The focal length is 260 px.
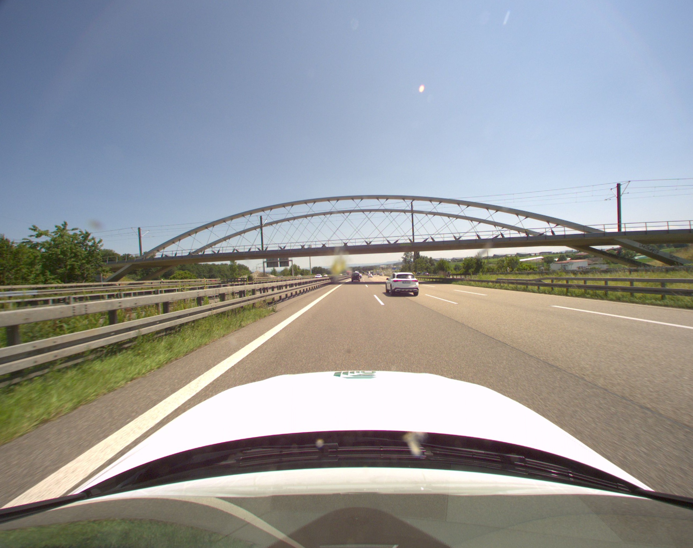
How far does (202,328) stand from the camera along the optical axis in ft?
20.7

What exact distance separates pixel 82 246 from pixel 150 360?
30393 mm

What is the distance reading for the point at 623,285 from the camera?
1335 cm

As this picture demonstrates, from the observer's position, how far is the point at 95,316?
511 centimetres

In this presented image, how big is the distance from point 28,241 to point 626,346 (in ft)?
123

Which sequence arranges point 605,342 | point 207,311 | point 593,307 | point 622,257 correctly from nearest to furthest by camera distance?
1. point 605,342
2. point 207,311
3. point 593,307
4. point 622,257

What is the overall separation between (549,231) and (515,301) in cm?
2992

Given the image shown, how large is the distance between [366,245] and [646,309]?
3297cm

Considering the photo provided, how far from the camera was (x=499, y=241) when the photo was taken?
37.1 metres

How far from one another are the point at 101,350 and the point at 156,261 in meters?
57.2

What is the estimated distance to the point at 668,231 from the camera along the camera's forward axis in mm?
32877

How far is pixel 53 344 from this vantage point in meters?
3.53

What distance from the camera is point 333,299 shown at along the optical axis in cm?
1599

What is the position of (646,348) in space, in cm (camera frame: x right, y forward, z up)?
(576, 507, -146)

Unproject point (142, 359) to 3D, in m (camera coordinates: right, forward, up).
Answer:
(-3.54, 4.39, -1.45)

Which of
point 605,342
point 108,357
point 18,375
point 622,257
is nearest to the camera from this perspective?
point 18,375

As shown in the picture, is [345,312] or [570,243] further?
[570,243]

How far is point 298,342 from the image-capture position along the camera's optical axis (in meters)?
5.77

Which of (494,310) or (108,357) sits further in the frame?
(494,310)

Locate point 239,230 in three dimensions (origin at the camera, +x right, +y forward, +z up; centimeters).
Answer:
(-2469, 5722, 905)

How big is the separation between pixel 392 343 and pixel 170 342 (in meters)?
4.44

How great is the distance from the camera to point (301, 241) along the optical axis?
43720mm

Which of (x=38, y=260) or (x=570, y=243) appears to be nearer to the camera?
(x=38, y=260)
